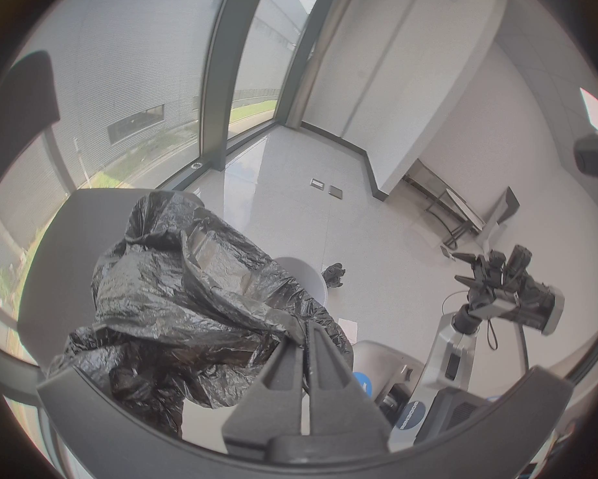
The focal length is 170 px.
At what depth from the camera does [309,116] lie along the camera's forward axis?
2.084m

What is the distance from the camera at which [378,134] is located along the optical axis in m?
1.967

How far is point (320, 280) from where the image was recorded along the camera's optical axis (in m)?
0.522

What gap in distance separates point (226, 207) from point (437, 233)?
2.275 meters

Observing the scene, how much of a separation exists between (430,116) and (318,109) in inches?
62.05

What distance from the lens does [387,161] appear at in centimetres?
150.2

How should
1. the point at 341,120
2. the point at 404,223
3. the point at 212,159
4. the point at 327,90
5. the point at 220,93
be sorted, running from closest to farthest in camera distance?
the point at 220,93 < the point at 212,159 < the point at 404,223 < the point at 327,90 < the point at 341,120

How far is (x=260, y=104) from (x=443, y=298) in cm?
245.0

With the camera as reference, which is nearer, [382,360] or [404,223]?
[382,360]

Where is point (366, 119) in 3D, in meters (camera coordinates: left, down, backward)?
(-0.957, -1.712, -1.958)

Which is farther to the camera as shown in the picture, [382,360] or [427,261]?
[427,261]

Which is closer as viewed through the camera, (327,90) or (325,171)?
(325,171)

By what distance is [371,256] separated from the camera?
1.030 m

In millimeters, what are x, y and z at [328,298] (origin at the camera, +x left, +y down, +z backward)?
(-138, 277, -759)

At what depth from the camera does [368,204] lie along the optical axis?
142.1cm

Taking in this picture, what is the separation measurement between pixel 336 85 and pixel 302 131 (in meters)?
0.807

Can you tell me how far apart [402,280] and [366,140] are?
213.9 cm

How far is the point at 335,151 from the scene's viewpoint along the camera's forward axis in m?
1.998

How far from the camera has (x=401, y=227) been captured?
140.7cm

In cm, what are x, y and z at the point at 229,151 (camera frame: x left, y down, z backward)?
(54.5, -68.3, -115.1)

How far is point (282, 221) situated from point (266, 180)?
1.272 ft

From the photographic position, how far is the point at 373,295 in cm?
85.0

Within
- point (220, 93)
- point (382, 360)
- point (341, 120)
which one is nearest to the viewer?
point (382, 360)
